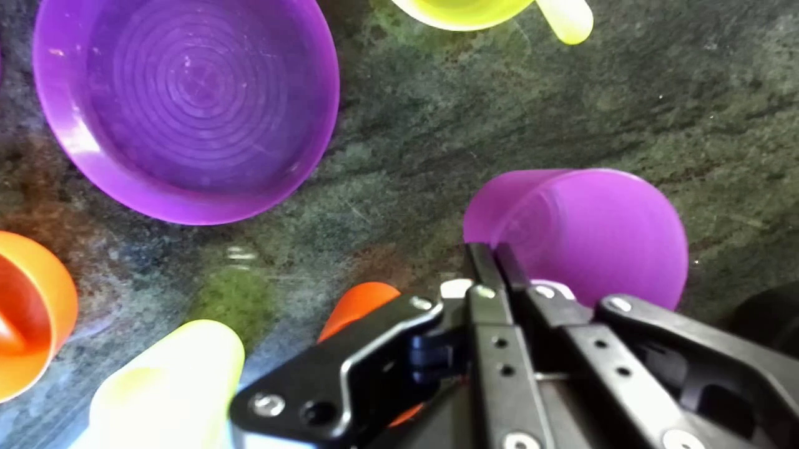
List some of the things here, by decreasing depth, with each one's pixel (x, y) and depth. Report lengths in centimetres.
- orange plastic object: [39, 295], 33.0 cm
- yellow cup: [180, 421], 32.0 cm
- purple cup: [181, 111], 30.9 cm

